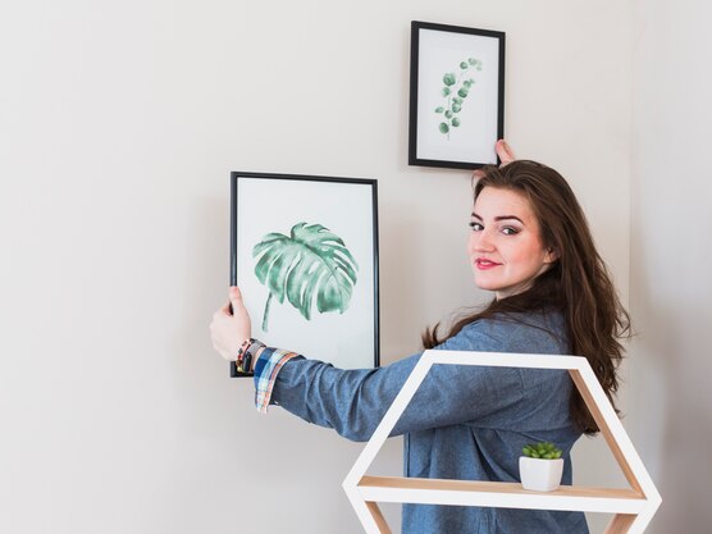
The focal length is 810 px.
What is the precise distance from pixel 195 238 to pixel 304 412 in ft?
1.59

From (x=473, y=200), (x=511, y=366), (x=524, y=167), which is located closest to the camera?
(x=511, y=366)

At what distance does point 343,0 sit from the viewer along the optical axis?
66.8 inches

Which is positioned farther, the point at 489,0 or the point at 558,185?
the point at 489,0

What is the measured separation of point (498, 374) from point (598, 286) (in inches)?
11.0

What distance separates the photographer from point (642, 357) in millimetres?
1764

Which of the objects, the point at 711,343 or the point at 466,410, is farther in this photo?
the point at 711,343

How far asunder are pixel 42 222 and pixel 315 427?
656 millimetres

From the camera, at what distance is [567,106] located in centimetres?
182

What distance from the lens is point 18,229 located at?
150 centimetres

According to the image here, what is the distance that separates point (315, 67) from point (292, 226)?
1.24 ft

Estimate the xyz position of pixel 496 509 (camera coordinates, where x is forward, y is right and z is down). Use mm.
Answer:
(1271, 221, 381)

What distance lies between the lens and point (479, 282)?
4.62 feet

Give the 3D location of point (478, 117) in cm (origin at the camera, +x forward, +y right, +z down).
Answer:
(175, 26, -32)

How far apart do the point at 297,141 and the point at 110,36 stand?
0.41m

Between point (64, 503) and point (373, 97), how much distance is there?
100cm

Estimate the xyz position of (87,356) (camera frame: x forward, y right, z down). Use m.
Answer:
(1.52, -0.50, 0.17)

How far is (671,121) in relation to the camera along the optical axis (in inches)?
65.5

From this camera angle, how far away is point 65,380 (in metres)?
1.50

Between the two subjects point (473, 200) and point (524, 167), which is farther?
point (473, 200)

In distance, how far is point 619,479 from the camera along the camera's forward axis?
1764mm

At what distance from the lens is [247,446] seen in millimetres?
1591

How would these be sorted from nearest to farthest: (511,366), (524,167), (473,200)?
(511,366)
(524,167)
(473,200)
